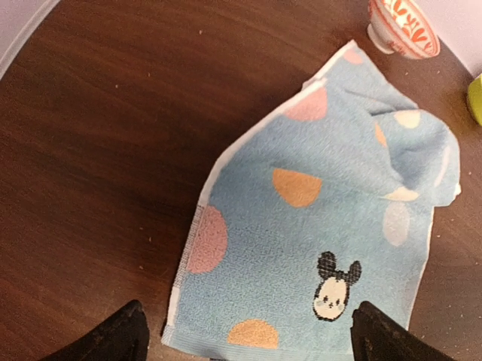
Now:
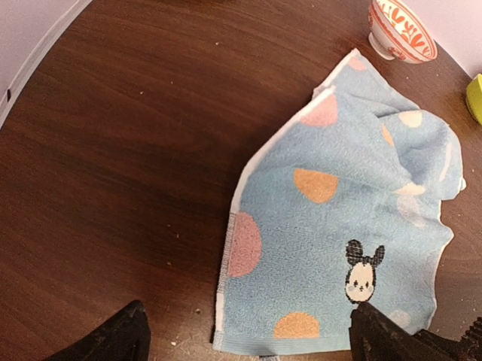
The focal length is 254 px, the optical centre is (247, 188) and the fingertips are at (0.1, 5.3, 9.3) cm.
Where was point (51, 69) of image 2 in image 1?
[28, 62]
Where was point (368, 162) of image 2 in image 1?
[355, 162]
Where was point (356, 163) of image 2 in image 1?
[341, 163]
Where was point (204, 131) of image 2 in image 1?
[180, 127]
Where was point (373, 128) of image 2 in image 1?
[365, 127]
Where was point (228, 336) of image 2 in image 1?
[179, 333]
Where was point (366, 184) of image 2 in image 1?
[352, 190]
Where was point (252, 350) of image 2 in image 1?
[202, 351]
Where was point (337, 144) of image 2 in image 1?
[322, 141]
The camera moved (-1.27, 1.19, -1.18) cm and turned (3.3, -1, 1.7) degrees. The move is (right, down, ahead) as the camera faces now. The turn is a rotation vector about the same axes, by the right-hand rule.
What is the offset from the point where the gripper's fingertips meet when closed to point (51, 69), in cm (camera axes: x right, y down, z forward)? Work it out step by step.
In image 1: (28, 62)
Lens distortion: too large to triangulate
Depth ≈ 16.1 cm
Right of the camera ≈ -17.3 cm
Down from the camera ≈ -10.5 cm
Offset = (right, down, depth) - fingertips = (-17.3, -10.5, 16.1) - (0.1, 5.3, 9.3) = (-17.4, -15.8, 6.8) cm
Would the fingertips close on that exact spot? no
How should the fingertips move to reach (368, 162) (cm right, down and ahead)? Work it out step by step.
In image 1: (355, 162)
Lens distortion: too large to triangulate
Depth ≈ 19.9 cm
Right of the camera ≈ 10.3 cm
Down from the camera ≈ -2.2 cm
Offset = (right, down, depth) - fingertips = (10.3, -2.2, 19.9) - (0.1, 5.3, 9.3) = (10.2, -7.5, 10.6) cm
Would the fingertips close on that exact spot? no
